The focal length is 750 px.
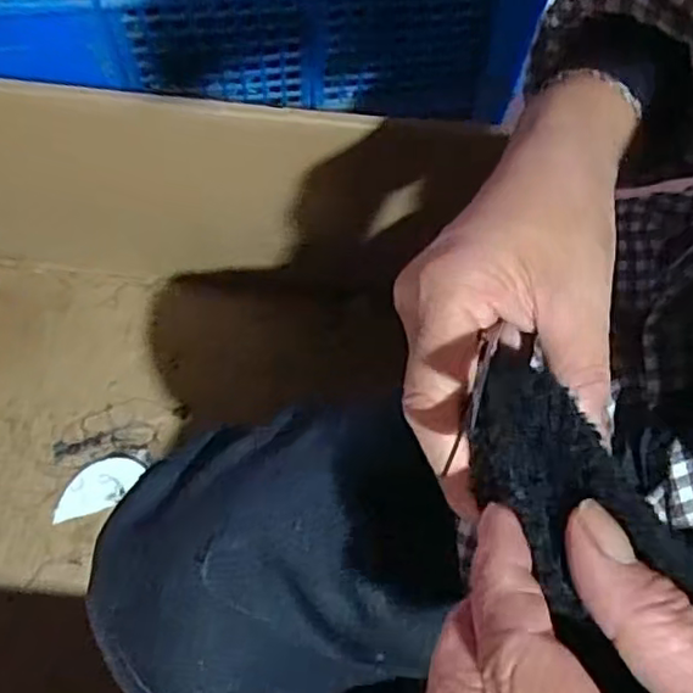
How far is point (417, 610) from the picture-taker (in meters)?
0.32

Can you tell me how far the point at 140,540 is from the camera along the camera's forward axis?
305 mm

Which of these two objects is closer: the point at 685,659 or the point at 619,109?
the point at 685,659

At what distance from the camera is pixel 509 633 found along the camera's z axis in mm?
167

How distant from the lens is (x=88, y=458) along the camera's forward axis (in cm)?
74.2

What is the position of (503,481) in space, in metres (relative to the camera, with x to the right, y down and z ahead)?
(0.043, 0.036, 0.203)

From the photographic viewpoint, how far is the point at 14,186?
75.1 cm

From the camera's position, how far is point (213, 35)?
61.2 centimetres

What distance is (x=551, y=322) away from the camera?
0.24m

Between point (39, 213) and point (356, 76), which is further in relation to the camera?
point (39, 213)

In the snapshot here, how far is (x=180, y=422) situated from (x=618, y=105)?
592mm

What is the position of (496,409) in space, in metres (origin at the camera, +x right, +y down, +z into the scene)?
(0.044, 0.018, 0.216)

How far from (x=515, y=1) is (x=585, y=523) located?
0.54 metres

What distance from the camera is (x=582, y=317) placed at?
235 mm

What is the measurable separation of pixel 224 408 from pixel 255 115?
12.95 inches

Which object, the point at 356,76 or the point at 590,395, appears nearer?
the point at 590,395

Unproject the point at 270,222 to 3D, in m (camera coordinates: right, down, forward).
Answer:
(-0.071, -0.120, 0.716)

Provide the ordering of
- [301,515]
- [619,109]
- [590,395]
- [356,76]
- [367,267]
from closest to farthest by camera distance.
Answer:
1. [590,395]
2. [619,109]
3. [301,515]
4. [356,76]
5. [367,267]

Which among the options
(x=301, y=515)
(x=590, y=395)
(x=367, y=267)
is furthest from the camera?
(x=367, y=267)

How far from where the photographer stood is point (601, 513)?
0.19 m

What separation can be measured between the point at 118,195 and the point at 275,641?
1.861ft

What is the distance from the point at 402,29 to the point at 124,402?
0.44 meters

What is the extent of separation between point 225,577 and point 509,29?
538mm
